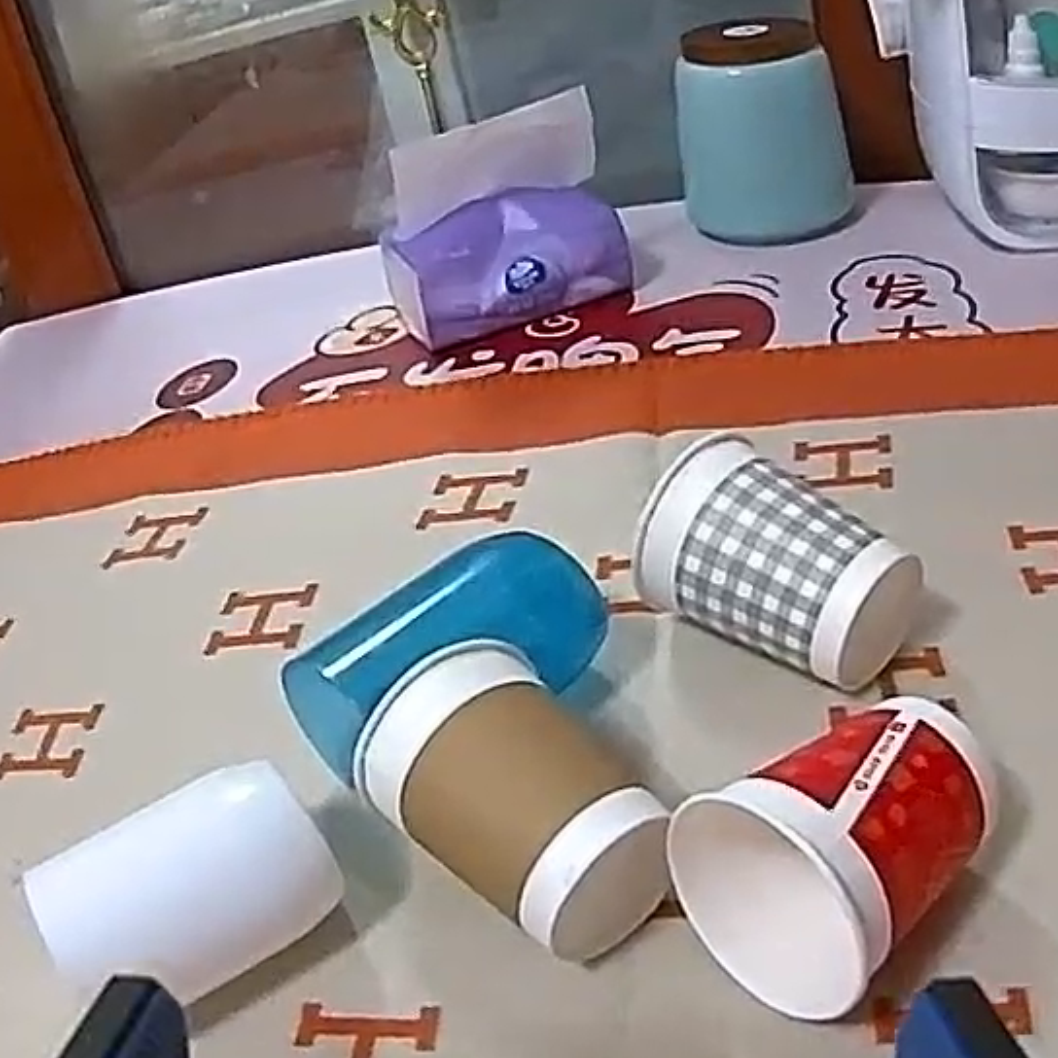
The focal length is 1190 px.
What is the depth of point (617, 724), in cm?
42.9
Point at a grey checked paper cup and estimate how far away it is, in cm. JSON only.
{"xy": [782, 566], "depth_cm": 39.4}
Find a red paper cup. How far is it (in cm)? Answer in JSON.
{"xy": [831, 878], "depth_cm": 28.2}
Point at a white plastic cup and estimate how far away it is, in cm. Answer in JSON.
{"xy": [183, 878], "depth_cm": 34.5}
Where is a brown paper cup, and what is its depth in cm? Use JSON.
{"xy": [520, 790], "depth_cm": 33.6}
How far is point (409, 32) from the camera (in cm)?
80.0
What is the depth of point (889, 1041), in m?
0.31
